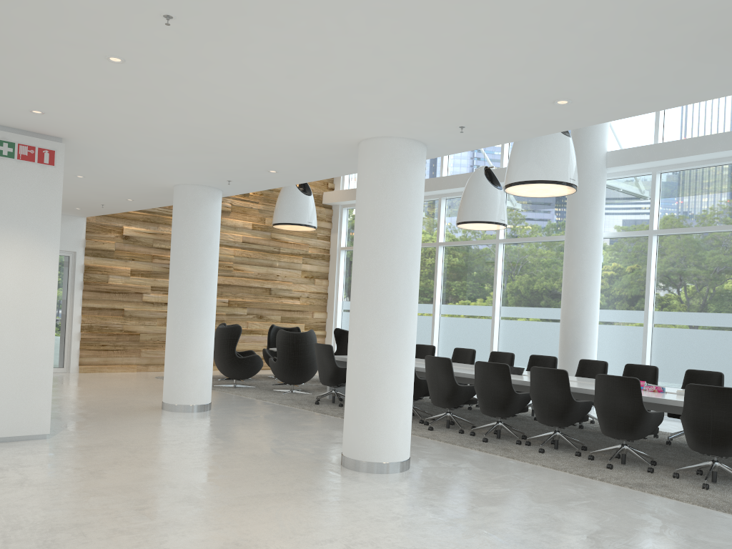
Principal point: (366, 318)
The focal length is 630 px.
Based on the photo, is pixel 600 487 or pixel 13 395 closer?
pixel 600 487

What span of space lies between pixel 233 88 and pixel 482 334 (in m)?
9.76

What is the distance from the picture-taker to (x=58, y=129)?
6.18 m

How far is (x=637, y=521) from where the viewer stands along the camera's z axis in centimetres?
480

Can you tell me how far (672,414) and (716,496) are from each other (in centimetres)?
254

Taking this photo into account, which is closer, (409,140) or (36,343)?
(409,140)

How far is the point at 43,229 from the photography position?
642cm

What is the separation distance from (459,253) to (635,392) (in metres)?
8.11

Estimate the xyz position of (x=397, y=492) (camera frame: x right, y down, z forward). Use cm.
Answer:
(26, 144, 525)

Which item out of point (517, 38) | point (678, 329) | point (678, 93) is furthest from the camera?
point (678, 329)

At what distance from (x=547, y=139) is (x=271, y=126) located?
342 centimetres

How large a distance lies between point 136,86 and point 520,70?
2.85 metres

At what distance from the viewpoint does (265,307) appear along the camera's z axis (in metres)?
15.4

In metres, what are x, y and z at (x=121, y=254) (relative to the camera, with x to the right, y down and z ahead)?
(-5.04, -1.33, 13.08)

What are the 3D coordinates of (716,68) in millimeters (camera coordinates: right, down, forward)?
(2188, -1557, 3956)

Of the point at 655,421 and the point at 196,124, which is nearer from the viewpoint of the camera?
the point at 196,124

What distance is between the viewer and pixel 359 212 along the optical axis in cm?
599

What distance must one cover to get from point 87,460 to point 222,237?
940 centimetres

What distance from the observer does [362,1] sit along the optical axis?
334 centimetres

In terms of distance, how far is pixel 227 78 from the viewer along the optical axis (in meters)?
4.58

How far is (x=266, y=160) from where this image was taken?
700cm

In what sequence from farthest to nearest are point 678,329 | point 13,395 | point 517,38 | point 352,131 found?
point 678,329
point 13,395
point 352,131
point 517,38

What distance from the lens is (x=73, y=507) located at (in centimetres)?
443
